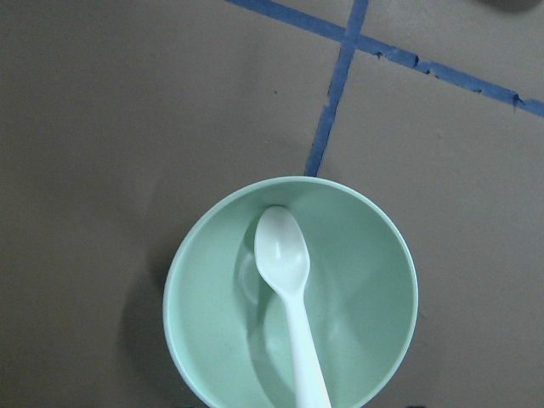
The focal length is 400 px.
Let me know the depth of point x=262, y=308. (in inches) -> 9.8 inches
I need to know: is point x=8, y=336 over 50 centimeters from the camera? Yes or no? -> no
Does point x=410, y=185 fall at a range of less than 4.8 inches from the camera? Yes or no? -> no
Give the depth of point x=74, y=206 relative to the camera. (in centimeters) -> 23.9 centimeters
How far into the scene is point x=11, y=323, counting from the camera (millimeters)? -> 237 millimeters
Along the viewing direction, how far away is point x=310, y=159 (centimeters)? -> 25.8 centimeters
